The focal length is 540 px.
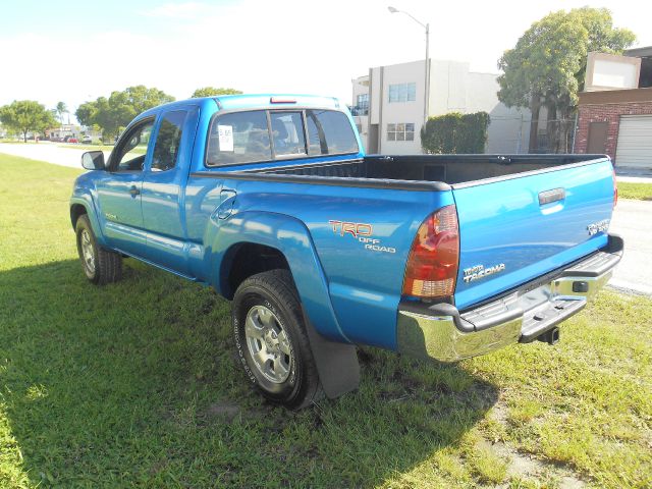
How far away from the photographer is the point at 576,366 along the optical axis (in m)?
3.91

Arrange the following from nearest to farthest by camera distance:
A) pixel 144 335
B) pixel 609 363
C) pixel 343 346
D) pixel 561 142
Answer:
1. pixel 343 346
2. pixel 609 363
3. pixel 144 335
4. pixel 561 142

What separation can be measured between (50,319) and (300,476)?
335 cm

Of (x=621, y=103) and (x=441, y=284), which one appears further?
(x=621, y=103)

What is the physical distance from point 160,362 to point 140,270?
2.78 meters

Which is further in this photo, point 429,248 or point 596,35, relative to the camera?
point 596,35

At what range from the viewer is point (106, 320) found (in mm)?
5000

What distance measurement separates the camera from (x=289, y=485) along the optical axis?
2.79m

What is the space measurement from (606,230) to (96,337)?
13.7 ft

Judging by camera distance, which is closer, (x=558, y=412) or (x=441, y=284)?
(x=441, y=284)

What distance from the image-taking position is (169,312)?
5.27 meters

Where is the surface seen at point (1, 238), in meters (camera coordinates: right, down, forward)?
(-5.30, -0.09, 8.80)

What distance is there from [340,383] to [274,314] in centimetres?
58

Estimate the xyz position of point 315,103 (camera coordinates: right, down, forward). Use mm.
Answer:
(-99, -1309, 4996)

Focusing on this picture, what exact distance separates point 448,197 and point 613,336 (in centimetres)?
273

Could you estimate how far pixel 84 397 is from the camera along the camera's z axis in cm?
365

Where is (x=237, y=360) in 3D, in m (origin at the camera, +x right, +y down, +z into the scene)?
(-0.64, 0.84, 3.89)

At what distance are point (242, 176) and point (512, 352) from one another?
2.45 m

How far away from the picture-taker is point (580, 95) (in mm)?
28672

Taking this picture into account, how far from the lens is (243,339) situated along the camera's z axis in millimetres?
3746

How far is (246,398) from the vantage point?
367cm

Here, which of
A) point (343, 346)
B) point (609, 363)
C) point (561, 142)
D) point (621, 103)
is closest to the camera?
point (343, 346)

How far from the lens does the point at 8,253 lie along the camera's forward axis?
7.75 m
